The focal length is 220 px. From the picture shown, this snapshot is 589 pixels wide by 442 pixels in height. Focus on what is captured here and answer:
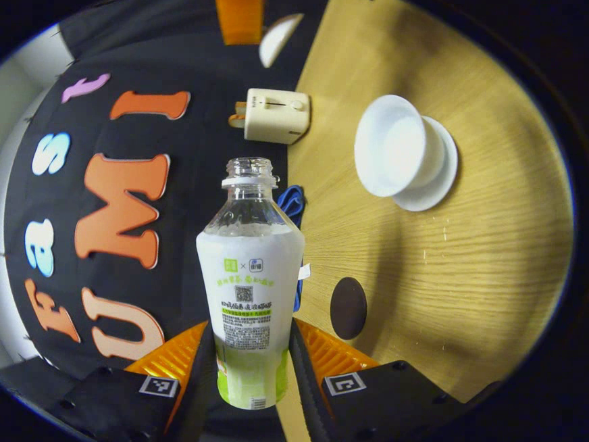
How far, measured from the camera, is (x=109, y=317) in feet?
1.303

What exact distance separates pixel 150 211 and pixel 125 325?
15.66 inches

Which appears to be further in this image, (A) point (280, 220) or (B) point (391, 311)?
(B) point (391, 311)

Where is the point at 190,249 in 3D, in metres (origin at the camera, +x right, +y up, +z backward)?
(-0.270, -0.084, -0.515)

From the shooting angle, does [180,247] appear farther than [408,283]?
Yes

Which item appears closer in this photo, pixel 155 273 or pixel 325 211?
pixel 325 211

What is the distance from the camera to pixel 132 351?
1.293 feet

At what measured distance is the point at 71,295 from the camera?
371 millimetres

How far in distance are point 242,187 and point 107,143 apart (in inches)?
29.03

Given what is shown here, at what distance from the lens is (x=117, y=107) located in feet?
1.605

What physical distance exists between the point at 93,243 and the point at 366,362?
692 mm

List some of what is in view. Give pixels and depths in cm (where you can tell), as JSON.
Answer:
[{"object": "toaster", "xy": [274, 115], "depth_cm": 45.2}, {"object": "blue cloth", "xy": [293, 202], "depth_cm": 48.3}, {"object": "dark round coaster", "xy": [348, 307]}, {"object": "bench", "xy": [465, 266]}, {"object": "water bottle", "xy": [250, 280]}, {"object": "teacup", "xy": [396, 146]}]

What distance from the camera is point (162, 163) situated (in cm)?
52.4

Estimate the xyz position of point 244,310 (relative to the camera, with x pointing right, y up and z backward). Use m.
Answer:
(-0.021, -0.046, -0.087)

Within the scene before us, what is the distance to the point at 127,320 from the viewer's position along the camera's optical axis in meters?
0.412

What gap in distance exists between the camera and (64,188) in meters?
0.408

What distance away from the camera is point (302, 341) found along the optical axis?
0.332 ft

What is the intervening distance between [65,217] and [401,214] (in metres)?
0.853
